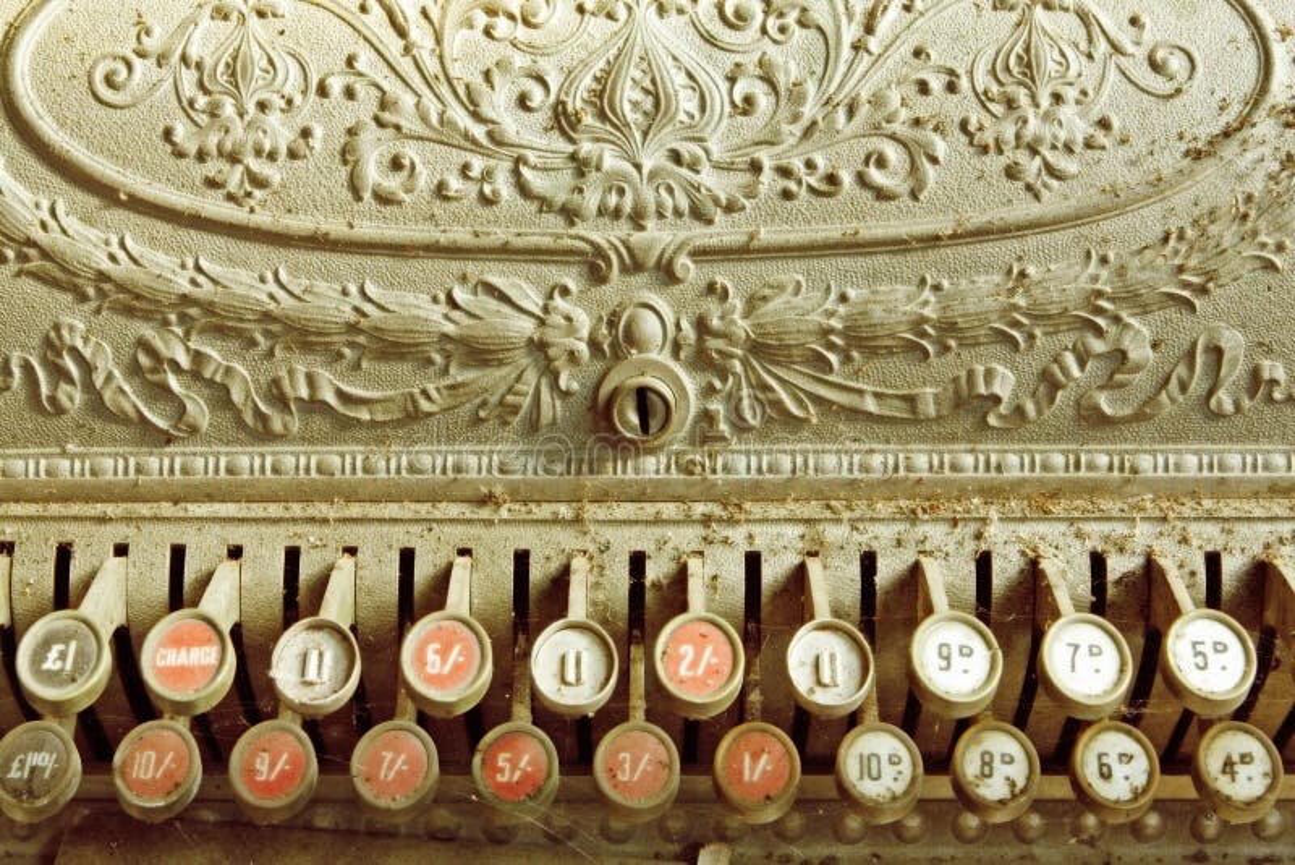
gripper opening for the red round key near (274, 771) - 2.4 centimetres
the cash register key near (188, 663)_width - 2.5 centimetres
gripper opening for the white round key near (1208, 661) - 2.6 centimetres
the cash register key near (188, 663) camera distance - 45.5 centimetres
